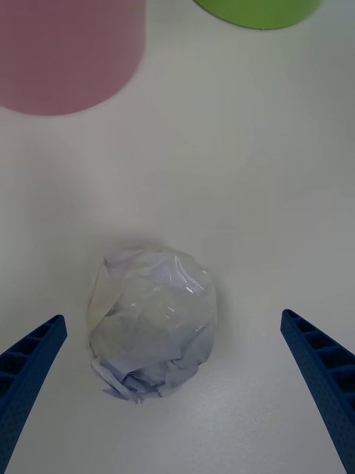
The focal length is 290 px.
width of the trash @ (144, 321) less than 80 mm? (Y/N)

Y.

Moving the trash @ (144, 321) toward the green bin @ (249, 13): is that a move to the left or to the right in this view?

Right.

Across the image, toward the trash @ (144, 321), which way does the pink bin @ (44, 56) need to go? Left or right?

Right.

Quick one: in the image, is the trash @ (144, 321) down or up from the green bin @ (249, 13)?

Down.

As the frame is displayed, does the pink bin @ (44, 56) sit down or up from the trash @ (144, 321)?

Up.

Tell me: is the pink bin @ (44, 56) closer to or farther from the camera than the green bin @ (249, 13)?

Closer.

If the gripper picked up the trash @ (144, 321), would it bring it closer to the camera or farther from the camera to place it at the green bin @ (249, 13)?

Farther.

